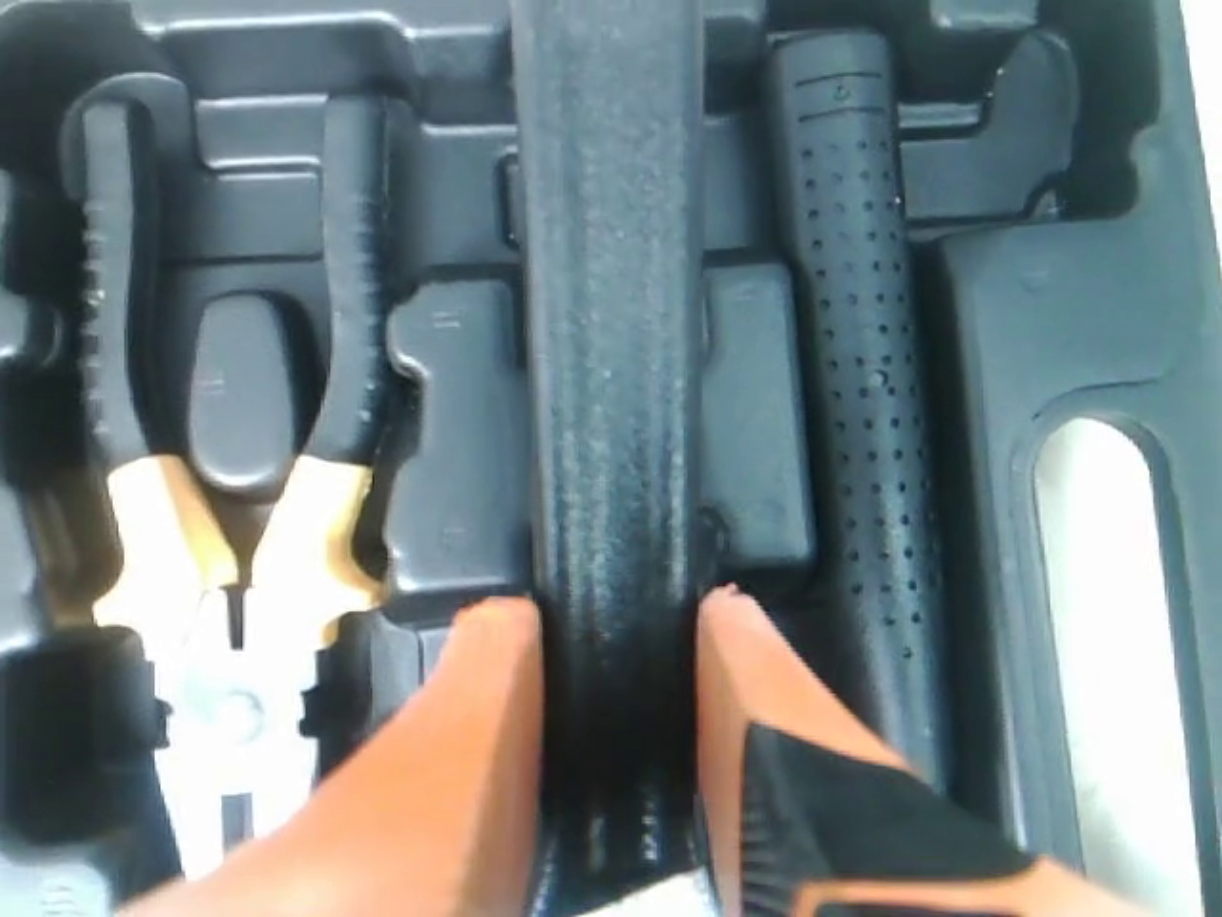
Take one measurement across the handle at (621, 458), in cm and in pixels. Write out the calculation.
True size ~ 1.7 cm
Edges: (537, 458), (694, 458)
Size in the image = 694 - 537 = 157 px
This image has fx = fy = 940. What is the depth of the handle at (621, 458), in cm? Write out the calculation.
Depth = focal length * true size / size in the image = 940 * 1.7 / 157 = 10.2 cm
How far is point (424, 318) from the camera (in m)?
0.151
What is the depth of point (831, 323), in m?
0.155
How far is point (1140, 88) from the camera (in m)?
0.159
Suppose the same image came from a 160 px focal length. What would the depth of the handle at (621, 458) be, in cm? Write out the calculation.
Depth = focal length * true size / size in the image = 160 * 1.7 / 157 = 1.7 cm
